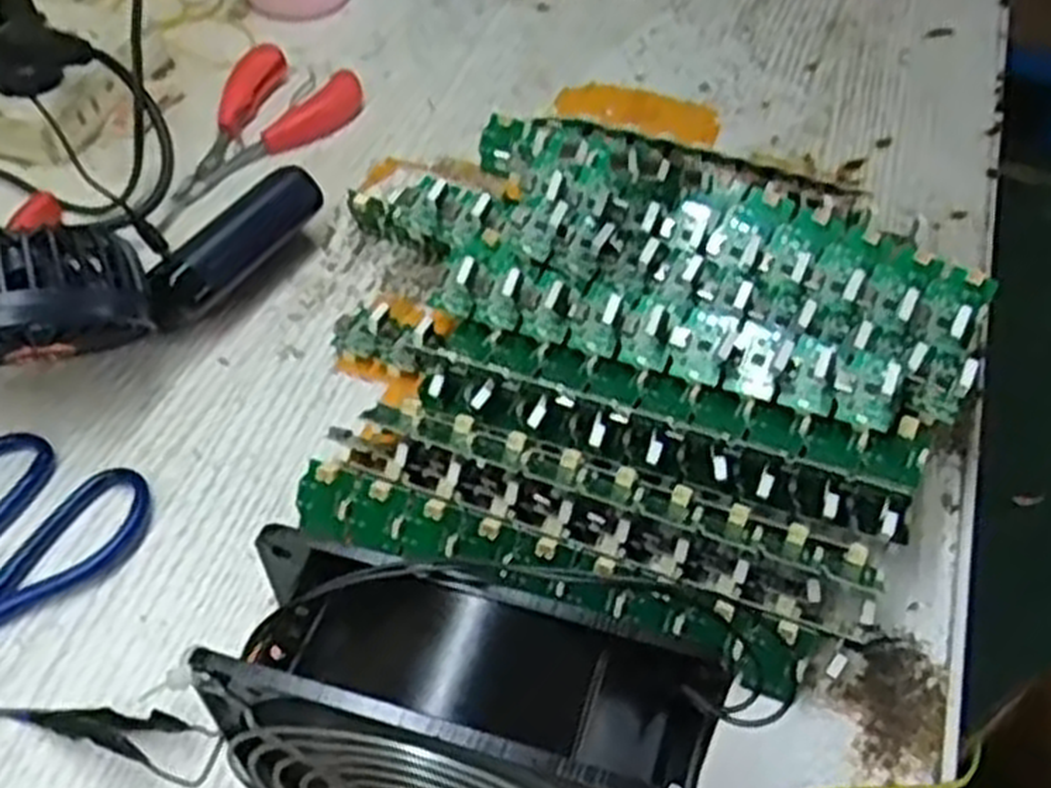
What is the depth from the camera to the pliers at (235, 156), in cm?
55.3
